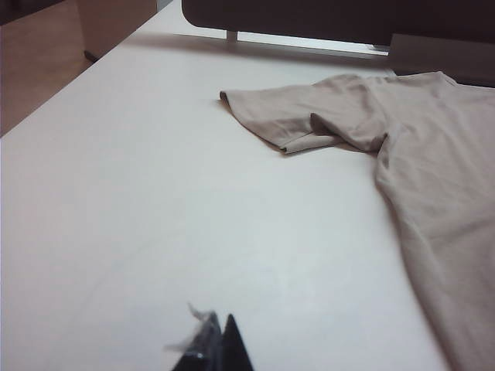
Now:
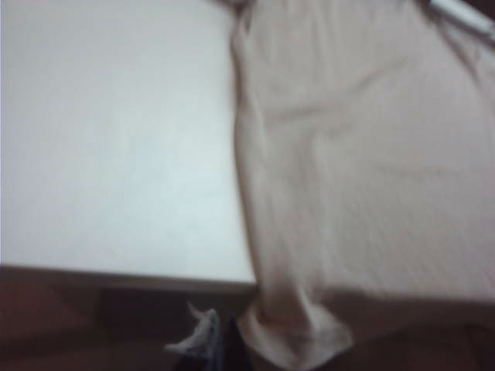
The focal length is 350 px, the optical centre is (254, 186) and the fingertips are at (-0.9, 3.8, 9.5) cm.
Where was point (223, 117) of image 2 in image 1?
[389, 249]
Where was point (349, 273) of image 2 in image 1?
out of view
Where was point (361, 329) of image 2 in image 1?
out of view
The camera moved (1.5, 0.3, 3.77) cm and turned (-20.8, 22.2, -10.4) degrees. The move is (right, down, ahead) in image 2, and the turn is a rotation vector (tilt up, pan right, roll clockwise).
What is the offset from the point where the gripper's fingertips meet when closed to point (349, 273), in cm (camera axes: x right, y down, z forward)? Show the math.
Same point in image 1: out of view, so can't triangulate
Depth ≈ 25.0 cm
Right of the camera = (x − centre x) × depth / focal length = (349 − 254) × 25.0 / 350 = 6.8 cm
Down from the camera = (y − centre y) × depth / focal length = (273 − 186) × 25.0 / 350 = 6.2 cm
From the fingertips = (right, down, depth) − fingertips = (6.8, 6.2, 25.0) − (-0.9, 3.8, 9.5) = (7.7, 2.4, 15.5) cm
Between the fingers? no
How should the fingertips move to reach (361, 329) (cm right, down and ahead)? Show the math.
Same point in image 1: out of view, so can't triangulate
Depth ≈ 27.6 cm
Right of the camera = (x − centre x) × depth / focal length = (361 − 254) × 27.6 / 350 = 8.4 cm
Down from the camera = (y − centre y) × depth / focal length = (329 − 186) × 27.6 / 350 = 11.3 cm
From the fingertips = (right, down, depth) − fingertips = (8.4, 11.3, 27.6) − (-0.9, 3.8, 9.5) = (9.3, 7.5, 18.1) cm
Between the fingers? no
